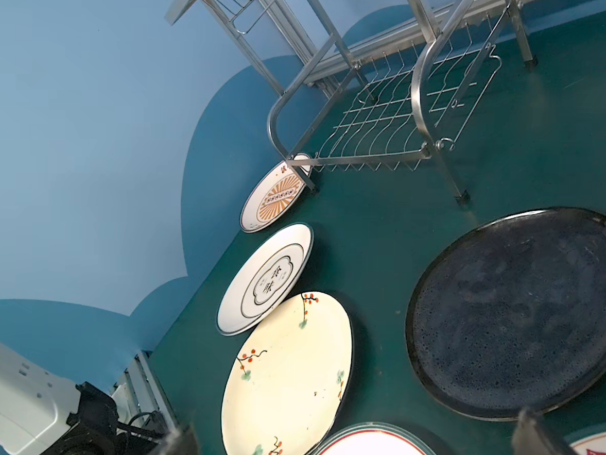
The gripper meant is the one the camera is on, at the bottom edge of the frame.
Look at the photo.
(1) what's the forward distance to the cream floral plate at <291, 367> from the fingertips along the gripper's pointing direction
Solution: Roughly 25.0 cm
(2) The black plate at <521, 311> within 20 cm of the fingers' ends? (yes/no)
Solution: No
(3) how much left or right till im lined up with the cream floral plate at <291, 367>
Solution: Left 6.4 cm
